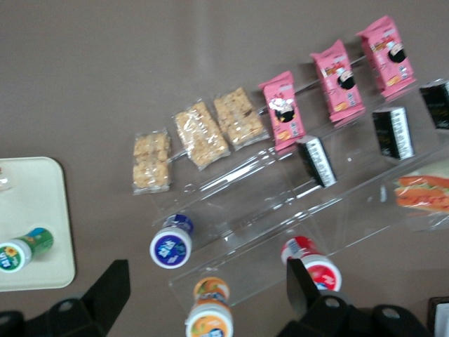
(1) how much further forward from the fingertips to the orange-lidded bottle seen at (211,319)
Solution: About 0.144 m.
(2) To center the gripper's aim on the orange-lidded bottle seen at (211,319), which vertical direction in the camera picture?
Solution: Down.
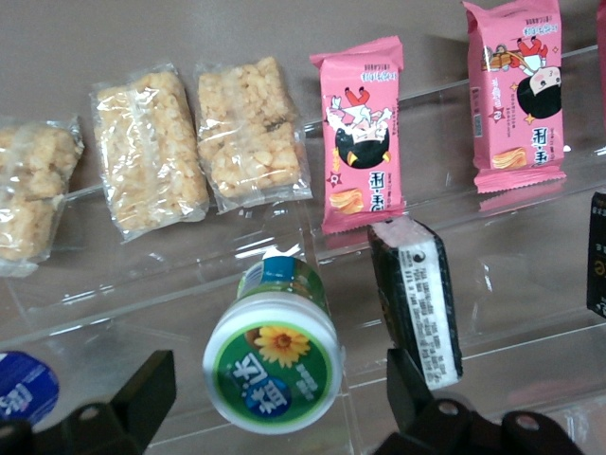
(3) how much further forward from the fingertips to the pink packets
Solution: About 0.084 m.
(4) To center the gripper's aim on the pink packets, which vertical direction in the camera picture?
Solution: Up.
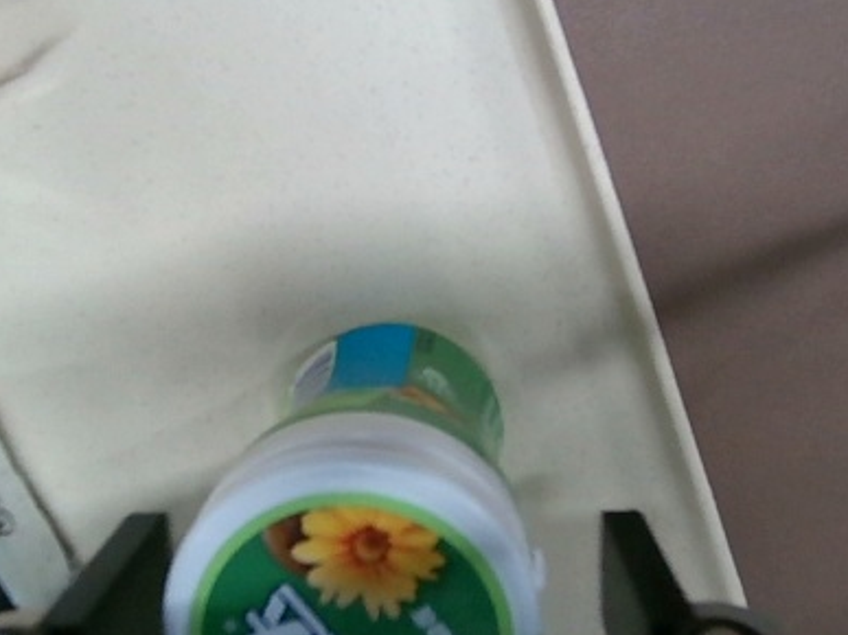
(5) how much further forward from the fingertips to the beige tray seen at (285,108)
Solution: About 0.043 m.
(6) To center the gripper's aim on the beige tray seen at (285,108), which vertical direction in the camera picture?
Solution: Up.
